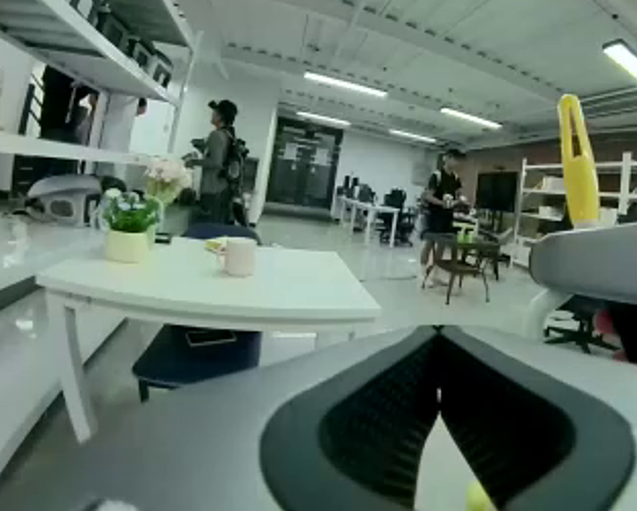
Operator: The surface at <501, 295> vs the surface at <272, 268>, which is nearer the lens?
Robot: The surface at <272, 268>.
Operator: For the log: distance between the surface at <611, 107> and the surface at <488, 62>?
Robot: 1.94m.
Operator: What depth does the camera see the surface at <615, 144> at?
Robot: 2.90m.
